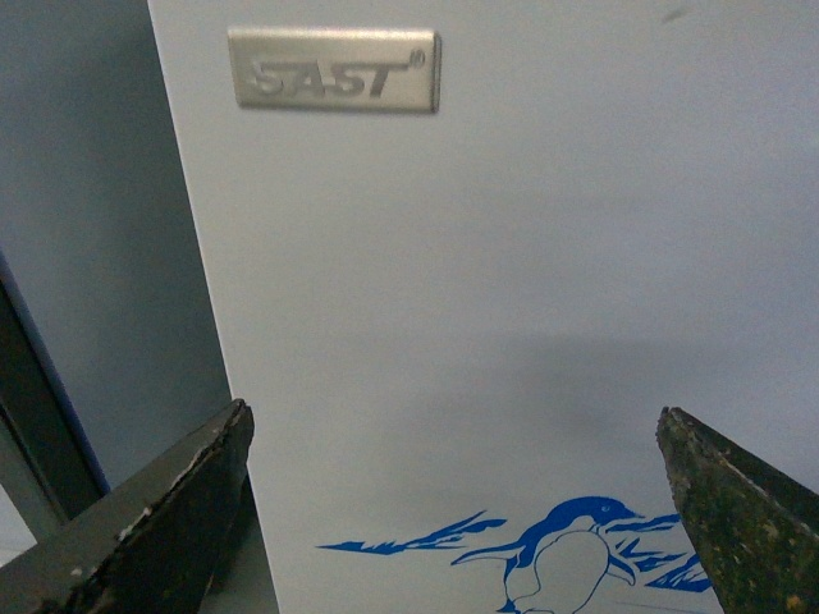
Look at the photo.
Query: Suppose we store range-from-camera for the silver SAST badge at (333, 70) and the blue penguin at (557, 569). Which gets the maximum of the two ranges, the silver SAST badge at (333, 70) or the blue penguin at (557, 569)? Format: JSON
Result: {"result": "the blue penguin"}
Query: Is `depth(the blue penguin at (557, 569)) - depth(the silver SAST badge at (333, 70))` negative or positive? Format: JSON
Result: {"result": "positive"}
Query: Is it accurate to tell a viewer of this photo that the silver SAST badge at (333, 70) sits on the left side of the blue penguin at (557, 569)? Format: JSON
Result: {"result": "yes"}
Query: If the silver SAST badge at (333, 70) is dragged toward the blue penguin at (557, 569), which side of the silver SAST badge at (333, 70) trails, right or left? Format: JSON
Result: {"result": "left"}
